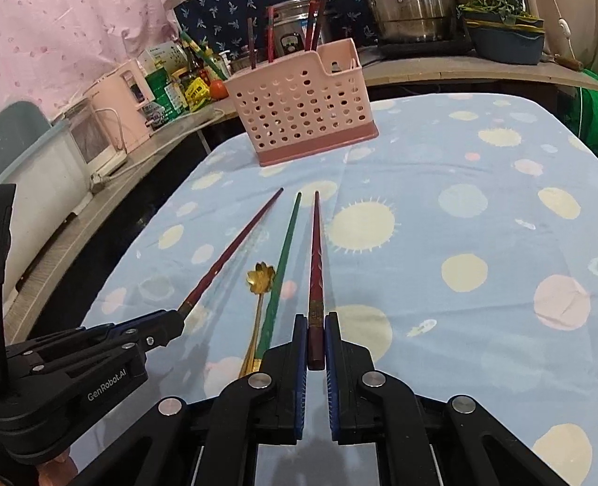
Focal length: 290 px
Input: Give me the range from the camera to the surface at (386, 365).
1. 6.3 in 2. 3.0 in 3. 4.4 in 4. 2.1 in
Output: 1
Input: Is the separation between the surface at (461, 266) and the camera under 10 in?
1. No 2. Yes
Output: 2
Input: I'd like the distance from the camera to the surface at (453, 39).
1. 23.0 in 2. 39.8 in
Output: 1
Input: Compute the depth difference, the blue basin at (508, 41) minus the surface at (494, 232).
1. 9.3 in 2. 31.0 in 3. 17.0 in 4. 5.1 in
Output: 1
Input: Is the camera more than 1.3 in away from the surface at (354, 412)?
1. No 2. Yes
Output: 2
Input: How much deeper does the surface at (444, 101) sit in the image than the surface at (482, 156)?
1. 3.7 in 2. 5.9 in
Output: 2
